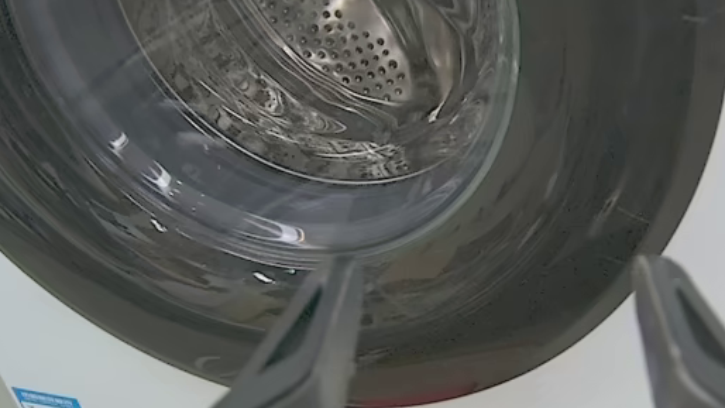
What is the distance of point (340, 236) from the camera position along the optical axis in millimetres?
473

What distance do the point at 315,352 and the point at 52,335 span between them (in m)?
0.584

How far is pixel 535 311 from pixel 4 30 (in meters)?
0.355

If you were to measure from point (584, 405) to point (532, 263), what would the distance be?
0.165 meters

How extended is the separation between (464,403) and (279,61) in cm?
27.8

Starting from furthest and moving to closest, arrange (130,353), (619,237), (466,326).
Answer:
(130,353), (466,326), (619,237)

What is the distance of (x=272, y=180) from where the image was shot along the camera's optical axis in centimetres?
50.0

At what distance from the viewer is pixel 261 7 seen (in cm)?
45.7

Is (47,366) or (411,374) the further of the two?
(47,366)

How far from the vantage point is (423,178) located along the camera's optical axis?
0.446 metres

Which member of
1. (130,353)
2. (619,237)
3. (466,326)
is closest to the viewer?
(619,237)

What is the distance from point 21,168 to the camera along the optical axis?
1.603ft

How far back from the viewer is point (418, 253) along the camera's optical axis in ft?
1.435

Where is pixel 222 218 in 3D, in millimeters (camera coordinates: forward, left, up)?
(497, 93, -10)

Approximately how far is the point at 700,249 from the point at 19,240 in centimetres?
44.3

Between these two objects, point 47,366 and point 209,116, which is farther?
point 47,366

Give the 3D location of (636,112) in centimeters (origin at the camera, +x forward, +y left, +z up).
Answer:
(31.3, -12.7, 4.4)

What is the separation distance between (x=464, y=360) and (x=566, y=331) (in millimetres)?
74

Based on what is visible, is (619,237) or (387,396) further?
(387,396)

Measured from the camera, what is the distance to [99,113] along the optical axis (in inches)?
19.24

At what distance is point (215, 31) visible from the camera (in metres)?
0.473

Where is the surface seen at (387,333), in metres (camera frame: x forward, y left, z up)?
(0.452, -0.016, -0.084)

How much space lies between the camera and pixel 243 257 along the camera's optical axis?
0.487 meters
